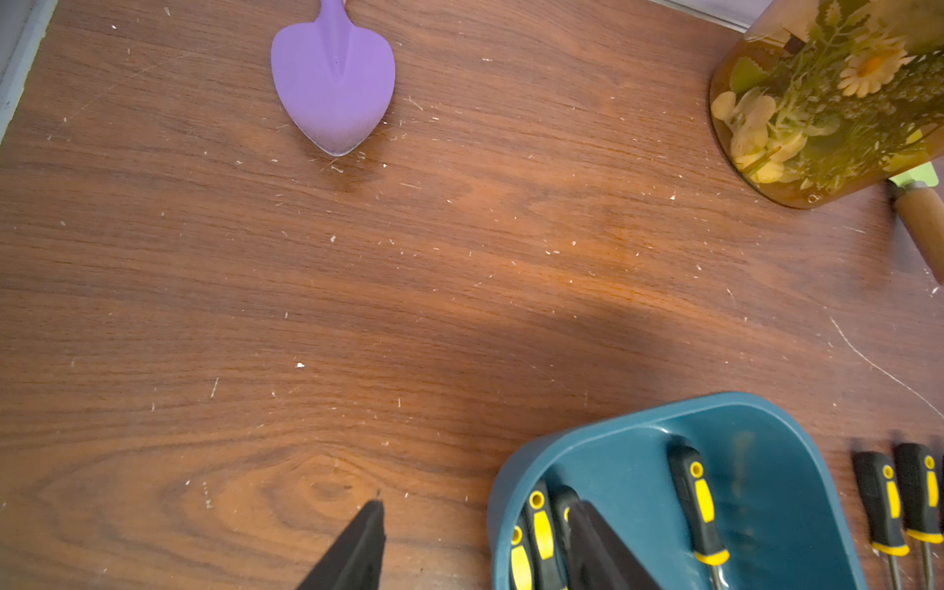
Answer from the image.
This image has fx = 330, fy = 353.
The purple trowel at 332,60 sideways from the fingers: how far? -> Left 0.089m
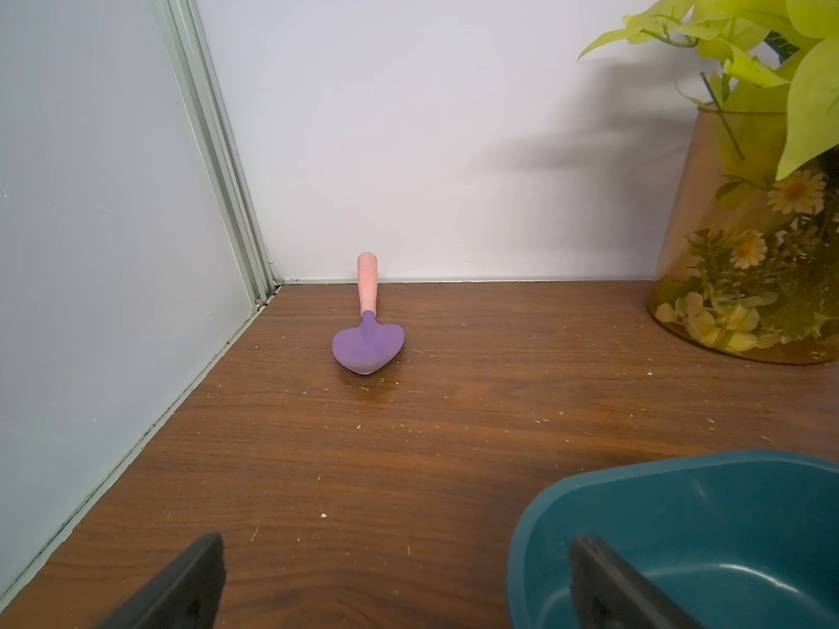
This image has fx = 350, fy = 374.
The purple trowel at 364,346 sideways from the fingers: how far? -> Left 0.026m
